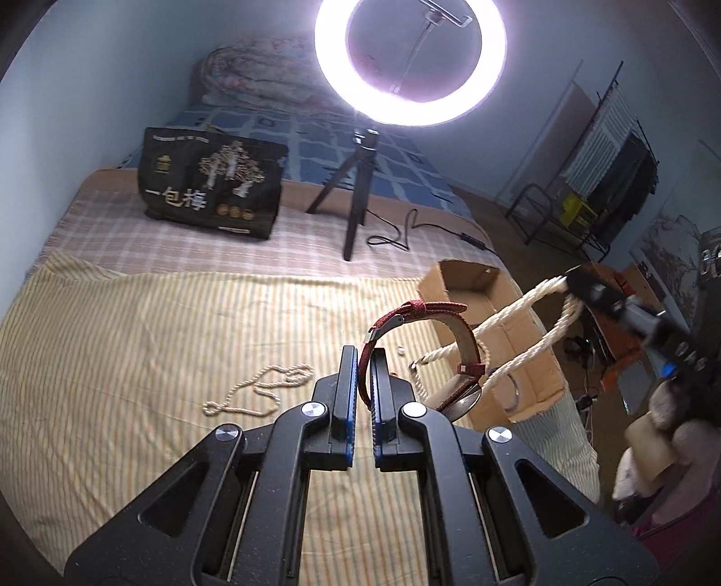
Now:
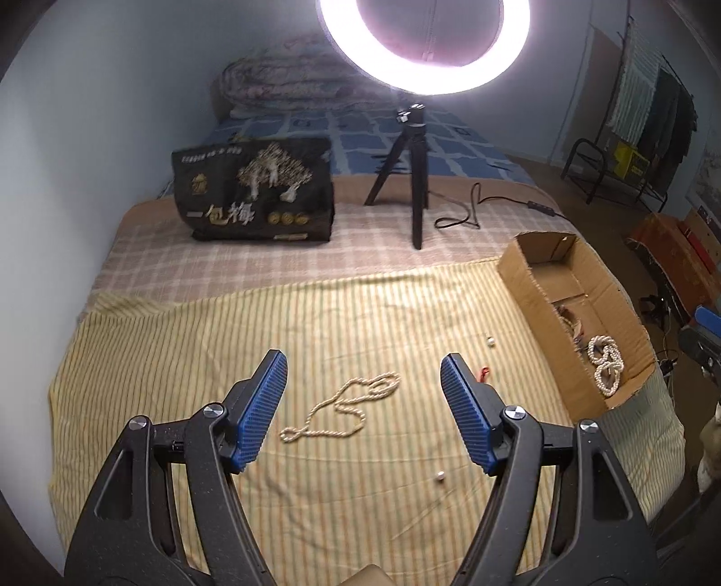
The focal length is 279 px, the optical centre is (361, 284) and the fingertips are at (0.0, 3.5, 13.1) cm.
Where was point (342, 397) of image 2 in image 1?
[260, 380]
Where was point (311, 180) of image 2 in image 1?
[263, 182]
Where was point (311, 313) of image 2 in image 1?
[242, 302]
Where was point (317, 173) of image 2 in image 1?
[270, 176]
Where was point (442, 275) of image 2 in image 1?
[365, 286]
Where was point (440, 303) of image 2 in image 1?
[359, 310]
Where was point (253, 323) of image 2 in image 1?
[190, 303]
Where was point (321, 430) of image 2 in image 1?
[240, 408]
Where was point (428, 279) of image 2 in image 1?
[351, 288]
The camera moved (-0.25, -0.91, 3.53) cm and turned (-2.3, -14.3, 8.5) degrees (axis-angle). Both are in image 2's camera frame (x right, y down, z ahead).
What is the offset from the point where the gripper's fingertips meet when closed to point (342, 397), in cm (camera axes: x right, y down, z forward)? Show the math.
In image 1: (260, 380)
Lens distortion: too large to triangulate
Estimated depth ≈ 25.3 cm
Right of the camera ≈ -1.8 cm
Down from the camera ≈ 10.9 cm
From the fingertips = (right, down, depth) − fingertips = (-1.8, 10.9, 25.3) − (0.0, 3.5, 13.1) = (-1.8, 7.4, 12.2) cm
Between the fingers? no
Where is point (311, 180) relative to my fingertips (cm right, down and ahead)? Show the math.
In image 1: (263, 182)
Lens distortion: too large to triangulate
Estimated depth ≈ 33.3 cm
Right of the camera ≈ -6.3 cm
Down from the camera ≈ -13.2 cm
From the fingertips = (right, down, depth) − fingertips = (-6.3, -13.2, 33.3) − (0.0, 3.5, 13.1) = (-6.3, -16.7, 20.2) cm
Between the fingers? no
